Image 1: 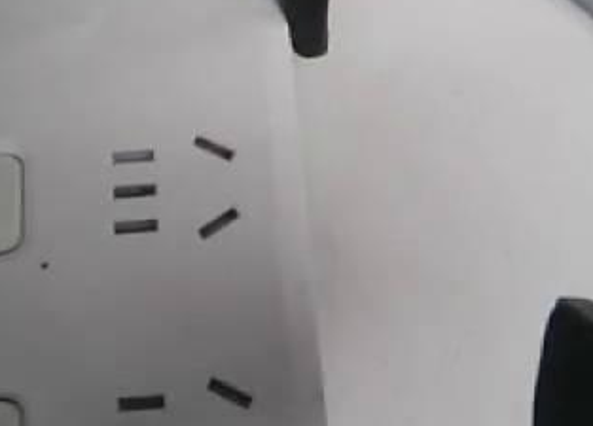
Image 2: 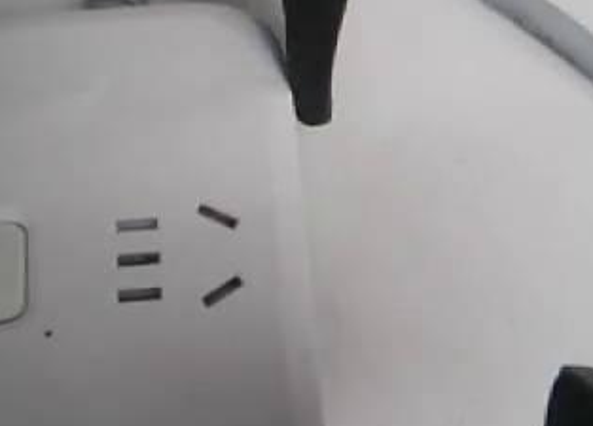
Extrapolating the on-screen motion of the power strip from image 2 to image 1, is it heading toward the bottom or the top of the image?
The top

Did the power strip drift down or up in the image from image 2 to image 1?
Up

